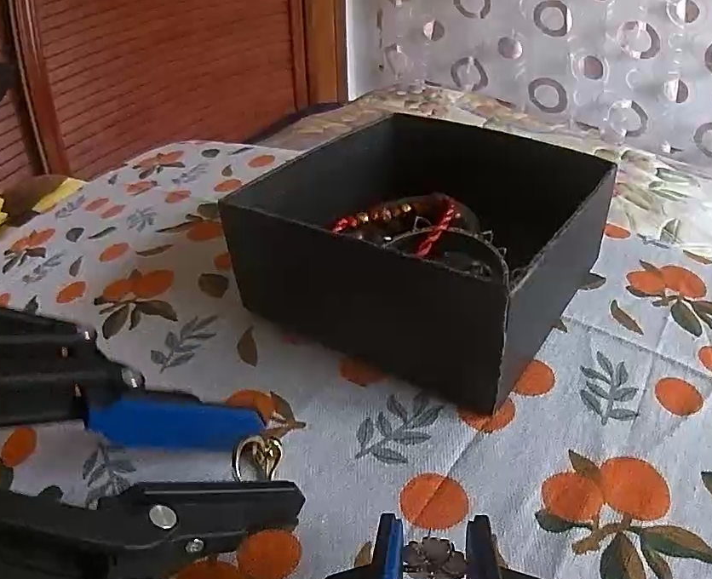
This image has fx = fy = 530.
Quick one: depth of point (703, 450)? 153 millimetres
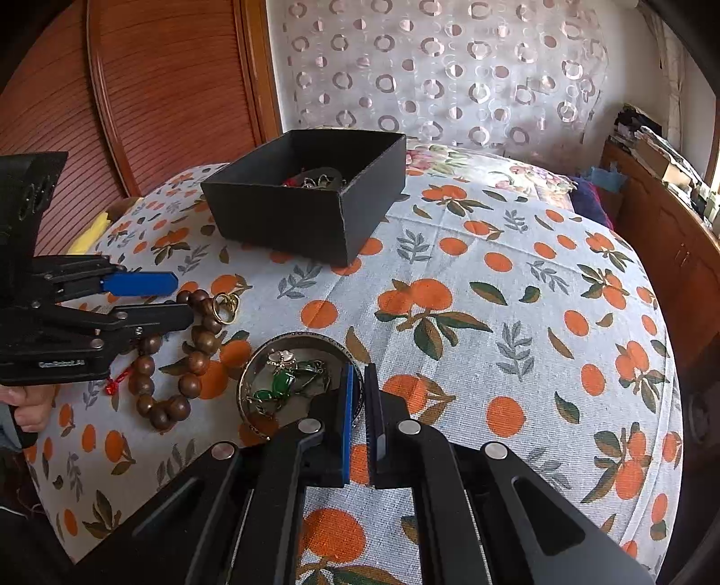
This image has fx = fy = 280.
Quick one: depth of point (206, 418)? 119 millimetres
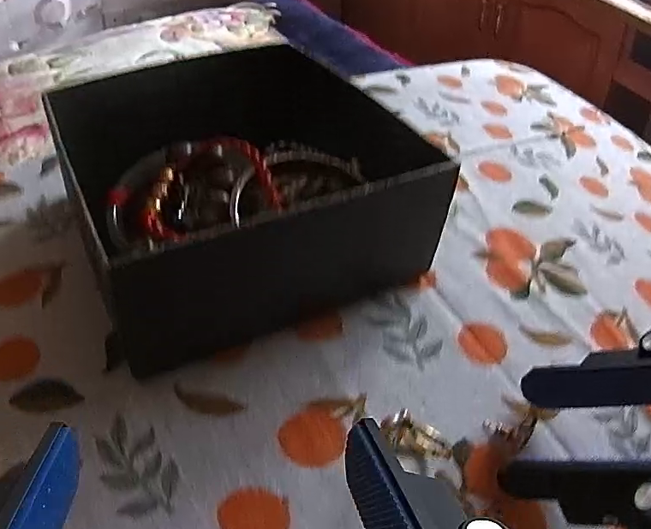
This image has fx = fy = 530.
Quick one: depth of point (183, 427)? 160 millimetres
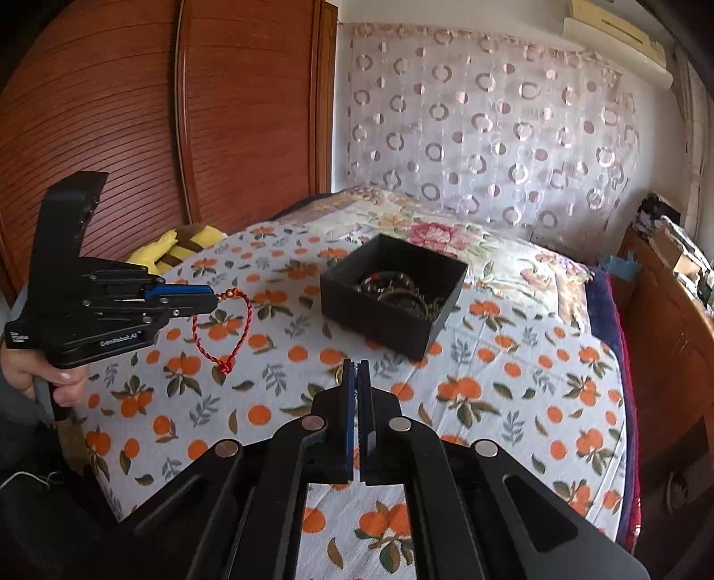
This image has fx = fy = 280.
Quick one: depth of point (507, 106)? 1313 millimetres
